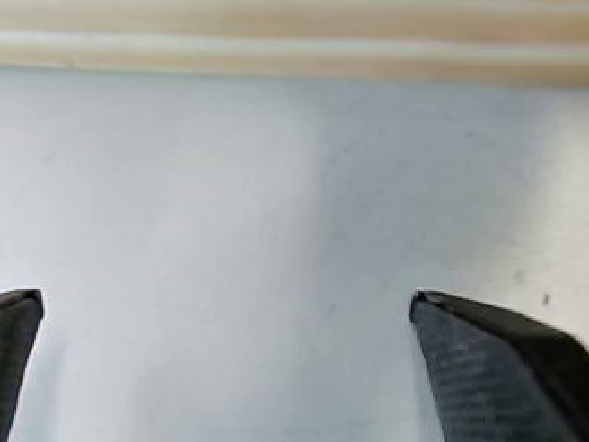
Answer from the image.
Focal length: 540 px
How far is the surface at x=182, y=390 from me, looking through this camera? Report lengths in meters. approximately 0.106 m
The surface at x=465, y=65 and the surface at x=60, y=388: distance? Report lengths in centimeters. approximately 10.9 cm
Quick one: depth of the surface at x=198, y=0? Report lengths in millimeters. approximately 116 mm
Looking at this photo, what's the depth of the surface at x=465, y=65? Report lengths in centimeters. approximately 12.1 cm
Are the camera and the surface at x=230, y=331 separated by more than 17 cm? no
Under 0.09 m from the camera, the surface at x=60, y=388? no
